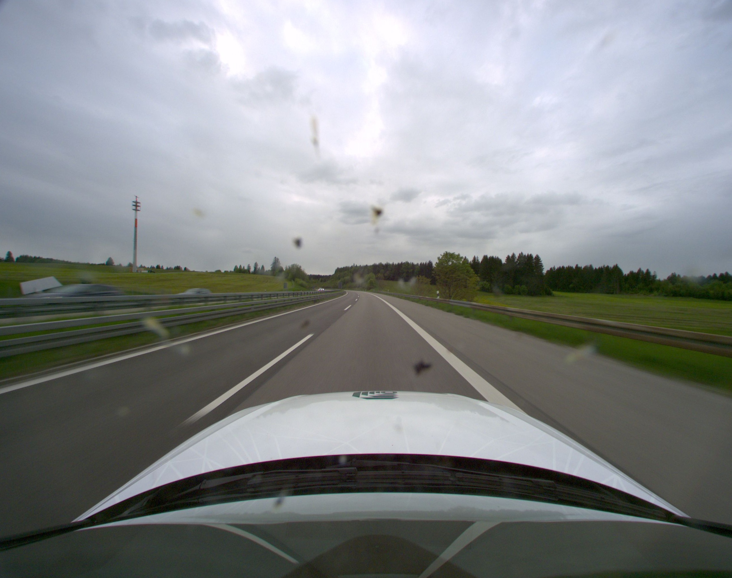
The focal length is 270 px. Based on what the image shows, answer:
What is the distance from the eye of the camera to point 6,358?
513 cm

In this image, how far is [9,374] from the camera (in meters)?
4.91

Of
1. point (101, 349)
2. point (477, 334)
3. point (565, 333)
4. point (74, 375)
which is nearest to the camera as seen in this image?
point (74, 375)

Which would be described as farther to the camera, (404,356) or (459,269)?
(459,269)

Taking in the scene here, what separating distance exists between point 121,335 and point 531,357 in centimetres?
1052

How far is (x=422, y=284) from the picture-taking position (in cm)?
6349

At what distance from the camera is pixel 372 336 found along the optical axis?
8.55 m

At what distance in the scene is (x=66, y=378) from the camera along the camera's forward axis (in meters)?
5.00

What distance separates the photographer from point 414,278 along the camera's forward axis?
2605 inches

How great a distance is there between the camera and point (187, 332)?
9.58 metres

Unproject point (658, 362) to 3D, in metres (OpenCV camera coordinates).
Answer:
(5.18, 1.33, 4.95)

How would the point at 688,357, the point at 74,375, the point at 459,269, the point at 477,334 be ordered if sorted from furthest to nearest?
the point at 459,269, the point at 477,334, the point at 74,375, the point at 688,357

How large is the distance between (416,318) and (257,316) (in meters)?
8.78

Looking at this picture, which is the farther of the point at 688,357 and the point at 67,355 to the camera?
the point at 67,355

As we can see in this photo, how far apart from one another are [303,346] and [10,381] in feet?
16.9

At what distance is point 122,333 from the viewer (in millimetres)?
7457

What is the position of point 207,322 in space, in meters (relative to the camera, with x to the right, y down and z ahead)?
(-6.53, 1.40, 10.93)

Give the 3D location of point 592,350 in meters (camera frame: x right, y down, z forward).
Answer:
(5.04, 1.43, 6.22)

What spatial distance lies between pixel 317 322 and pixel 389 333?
467 cm

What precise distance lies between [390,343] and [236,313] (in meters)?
9.54

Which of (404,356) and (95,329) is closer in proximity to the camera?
(404,356)

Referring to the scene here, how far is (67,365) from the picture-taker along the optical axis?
5.76 metres

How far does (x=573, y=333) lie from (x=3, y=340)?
12353mm
